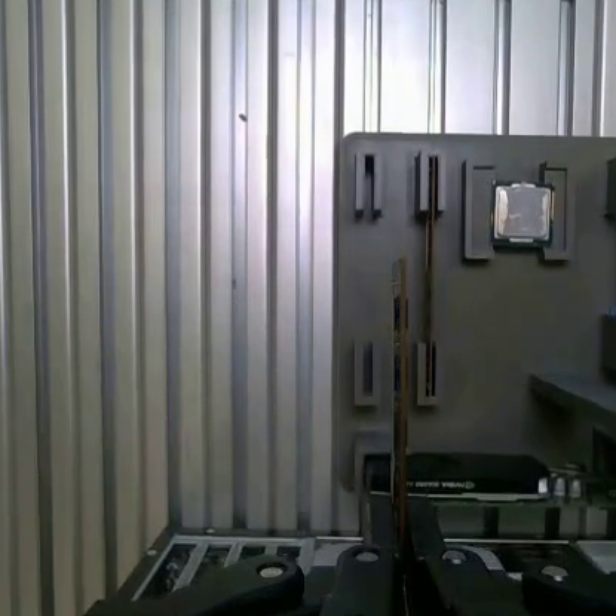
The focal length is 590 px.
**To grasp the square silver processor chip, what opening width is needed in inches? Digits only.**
1.3

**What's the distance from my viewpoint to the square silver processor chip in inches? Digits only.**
13.2

